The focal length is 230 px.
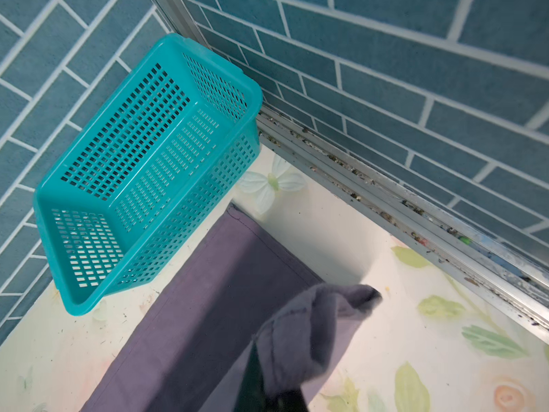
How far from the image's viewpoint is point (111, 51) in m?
0.36

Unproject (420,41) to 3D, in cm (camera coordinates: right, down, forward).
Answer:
(9.9, -10.5, 16.6)

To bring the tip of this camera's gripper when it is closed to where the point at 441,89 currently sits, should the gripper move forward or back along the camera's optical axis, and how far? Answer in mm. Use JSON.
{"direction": "forward", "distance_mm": 90}

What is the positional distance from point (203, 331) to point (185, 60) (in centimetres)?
40.4

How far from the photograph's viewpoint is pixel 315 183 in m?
0.34

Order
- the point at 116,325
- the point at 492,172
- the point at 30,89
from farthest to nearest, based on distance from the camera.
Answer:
the point at 116,325, the point at 30,89, the point at 492,172

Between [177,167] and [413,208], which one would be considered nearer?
[413,208]

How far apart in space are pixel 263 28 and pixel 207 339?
37.9cm

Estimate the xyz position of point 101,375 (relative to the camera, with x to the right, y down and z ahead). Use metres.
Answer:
(-0.278, 0.253, 0.349)

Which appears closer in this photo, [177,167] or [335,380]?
[335,380]

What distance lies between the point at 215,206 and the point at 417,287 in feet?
0.96

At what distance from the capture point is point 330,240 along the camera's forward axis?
1.011ft

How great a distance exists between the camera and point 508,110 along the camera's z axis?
0.533 feet

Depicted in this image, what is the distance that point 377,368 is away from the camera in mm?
252

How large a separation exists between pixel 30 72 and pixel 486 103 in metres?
0.51

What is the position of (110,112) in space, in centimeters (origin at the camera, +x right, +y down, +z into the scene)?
(-27.9, -14.7, 38.2)

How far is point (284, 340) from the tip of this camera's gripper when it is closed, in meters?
0.01

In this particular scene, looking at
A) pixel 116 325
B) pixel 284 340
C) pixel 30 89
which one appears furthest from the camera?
pixel 116 325

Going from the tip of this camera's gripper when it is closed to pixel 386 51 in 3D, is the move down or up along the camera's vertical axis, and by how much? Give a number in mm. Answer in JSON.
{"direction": "up", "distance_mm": 166}

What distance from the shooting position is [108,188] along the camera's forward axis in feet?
1.43

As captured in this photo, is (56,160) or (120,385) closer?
(120,385)

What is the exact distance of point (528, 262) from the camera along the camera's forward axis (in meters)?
0.28

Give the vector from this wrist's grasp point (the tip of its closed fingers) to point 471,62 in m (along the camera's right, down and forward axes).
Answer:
(0.128, -0.138, 0.061)

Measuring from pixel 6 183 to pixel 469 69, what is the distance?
0.58 metres

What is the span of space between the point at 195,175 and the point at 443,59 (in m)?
0.24

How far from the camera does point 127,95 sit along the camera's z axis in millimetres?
386

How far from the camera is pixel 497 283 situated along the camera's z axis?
0.864 ft
